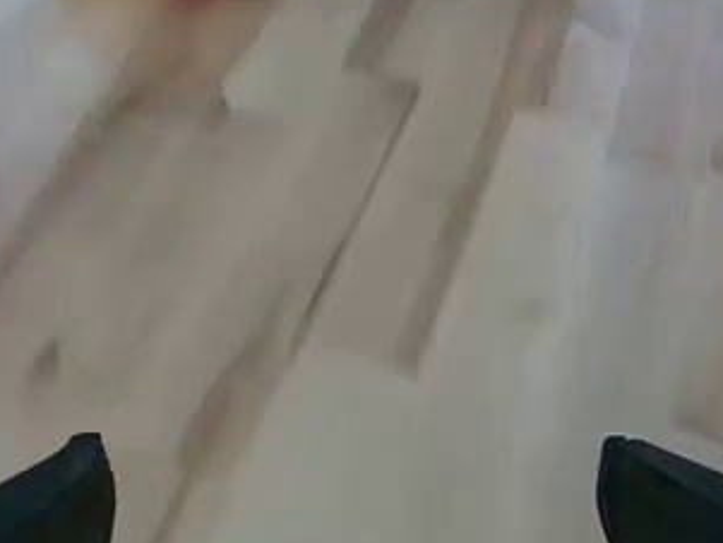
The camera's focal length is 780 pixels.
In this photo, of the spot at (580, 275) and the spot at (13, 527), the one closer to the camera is the spot at (13, 527).
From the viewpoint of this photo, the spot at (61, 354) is 27.5cm away.
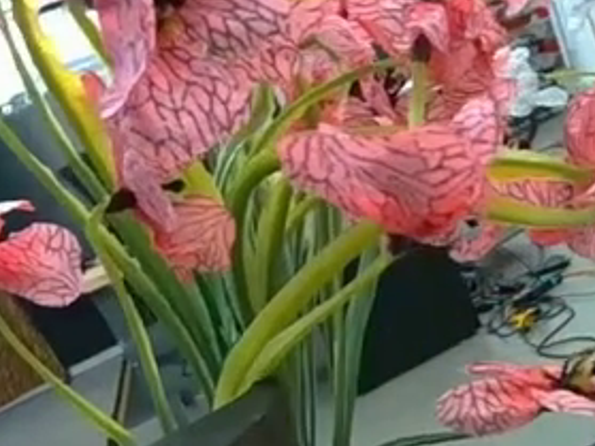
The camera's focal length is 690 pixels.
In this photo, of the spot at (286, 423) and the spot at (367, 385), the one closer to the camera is the spot at (286, 423).
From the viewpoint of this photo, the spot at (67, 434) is 400.3cm away.
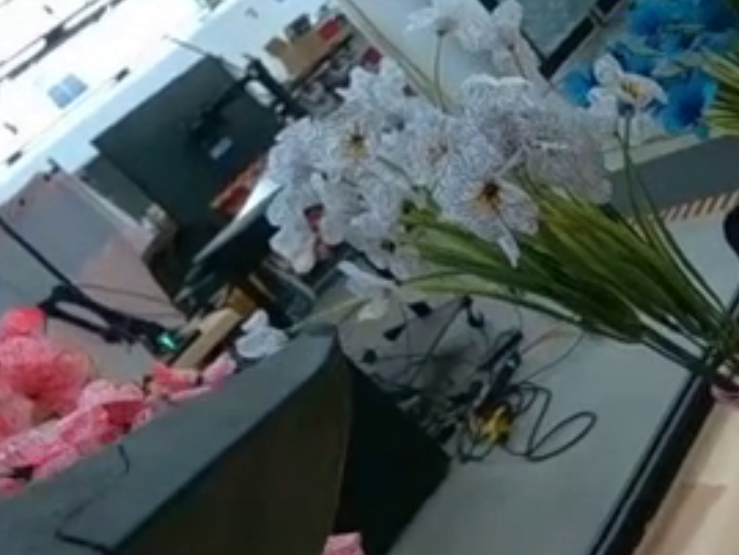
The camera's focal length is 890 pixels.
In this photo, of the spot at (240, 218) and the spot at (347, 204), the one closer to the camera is the spot at (347, 204).
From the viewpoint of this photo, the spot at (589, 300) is 37.5cm away.
